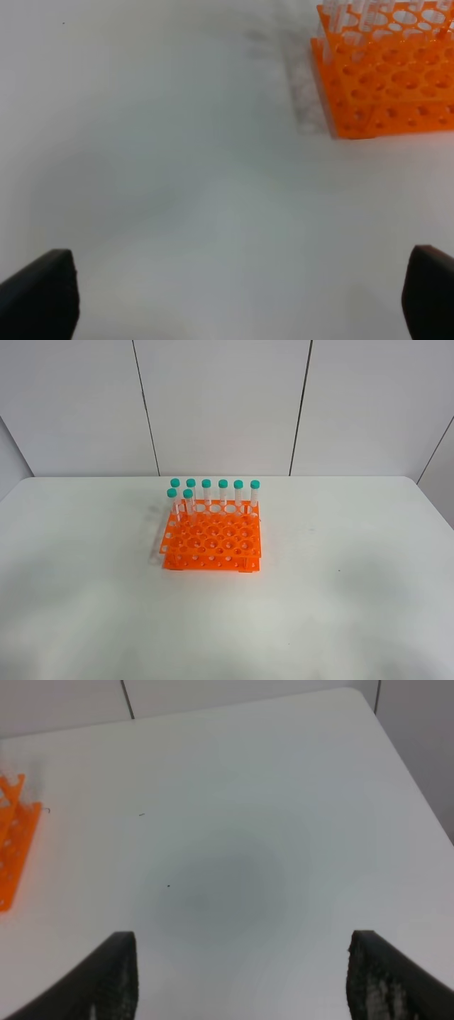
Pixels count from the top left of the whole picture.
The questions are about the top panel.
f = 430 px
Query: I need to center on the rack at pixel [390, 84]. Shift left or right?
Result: right
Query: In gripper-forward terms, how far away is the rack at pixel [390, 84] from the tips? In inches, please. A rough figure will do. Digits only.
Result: 11
